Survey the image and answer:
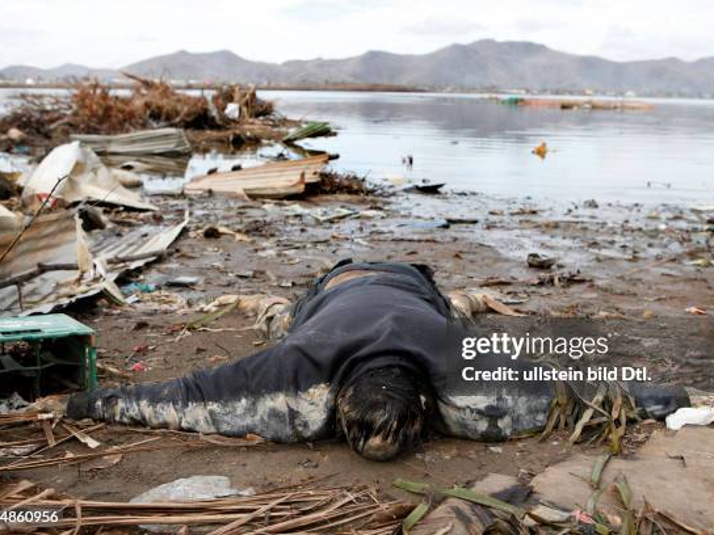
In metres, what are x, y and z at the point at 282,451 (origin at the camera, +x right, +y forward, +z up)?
(-0.33, 3.42, -0.81)

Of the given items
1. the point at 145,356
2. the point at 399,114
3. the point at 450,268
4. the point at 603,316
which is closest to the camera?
the point at 145,356

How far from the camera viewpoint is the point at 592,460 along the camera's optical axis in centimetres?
323

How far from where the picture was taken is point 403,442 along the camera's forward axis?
3.22 meters

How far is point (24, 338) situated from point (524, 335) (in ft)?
10.0

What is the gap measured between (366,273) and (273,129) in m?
23.4

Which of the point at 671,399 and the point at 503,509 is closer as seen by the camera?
the point at 503,509

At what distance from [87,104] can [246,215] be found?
50.6ft

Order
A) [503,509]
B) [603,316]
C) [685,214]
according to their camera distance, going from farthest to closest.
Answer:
[685,214] → [603,316] → [503,509]

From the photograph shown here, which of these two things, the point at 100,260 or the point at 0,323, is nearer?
the point at 0,323

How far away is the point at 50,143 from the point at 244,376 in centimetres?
2000

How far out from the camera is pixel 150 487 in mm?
3119

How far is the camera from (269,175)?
1226 centimetres

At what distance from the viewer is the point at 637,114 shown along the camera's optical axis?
48.7m

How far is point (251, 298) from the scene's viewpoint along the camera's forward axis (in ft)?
19.0

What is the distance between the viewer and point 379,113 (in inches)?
1638

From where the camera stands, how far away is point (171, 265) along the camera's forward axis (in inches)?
290

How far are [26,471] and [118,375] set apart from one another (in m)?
1.28

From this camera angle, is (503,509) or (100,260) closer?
(503,509)

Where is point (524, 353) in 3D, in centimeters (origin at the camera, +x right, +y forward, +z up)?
(96, 445, -49)

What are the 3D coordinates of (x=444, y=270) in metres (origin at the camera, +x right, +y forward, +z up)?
(0.83, 7.39, -0.03)

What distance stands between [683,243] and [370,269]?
565cm

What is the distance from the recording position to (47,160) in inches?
431
